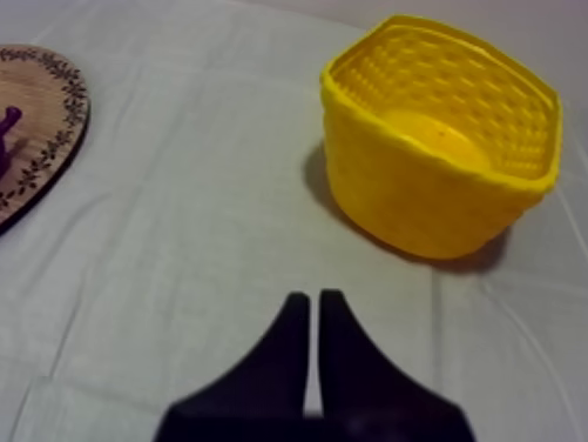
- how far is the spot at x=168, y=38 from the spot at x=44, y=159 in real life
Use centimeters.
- Roughly 23.6 centimeters.
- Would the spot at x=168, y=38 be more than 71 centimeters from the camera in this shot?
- no
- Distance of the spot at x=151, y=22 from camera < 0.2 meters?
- no
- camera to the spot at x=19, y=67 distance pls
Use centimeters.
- The spot at x=19, y=67 sits about 40.9 centimeters away.
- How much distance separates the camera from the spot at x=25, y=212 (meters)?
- Close to 0.305 meters.
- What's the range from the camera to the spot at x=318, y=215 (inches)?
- It's roughly 13.9 inches from the lens.
